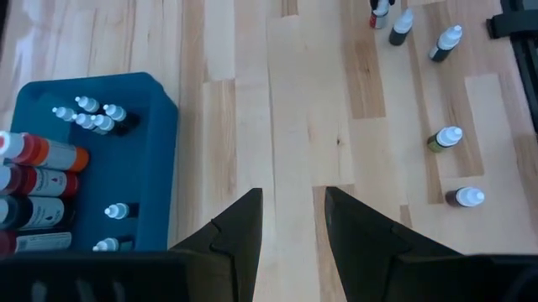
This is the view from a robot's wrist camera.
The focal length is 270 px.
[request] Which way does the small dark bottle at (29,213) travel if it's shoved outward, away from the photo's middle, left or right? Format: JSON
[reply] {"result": "left"}
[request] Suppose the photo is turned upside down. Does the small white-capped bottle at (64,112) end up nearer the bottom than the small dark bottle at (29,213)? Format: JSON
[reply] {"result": "yes"}
